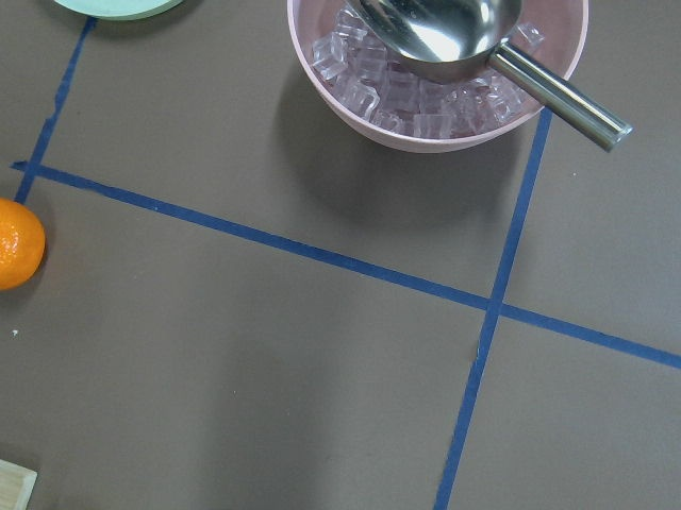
Taking depth into account, the point at <659, 197> and the point at <237, 347> are 36.7 cm apart.
As the crow flies, the point at <235, 201> to the point at <365, 95> is 13.7 cm.
The point at <662, 342> is at a depth of 39.1 cm.
A string stretched from the point at <636, 29> to the point at <662, 342> would measure 26.8 cm.
Looking through the camera, the point at <617, 223> is about 40.3 cm away.
Given the point at <365, 95> and the point at <636, 29>, the farther one from the lens is the point at <636, 29>.
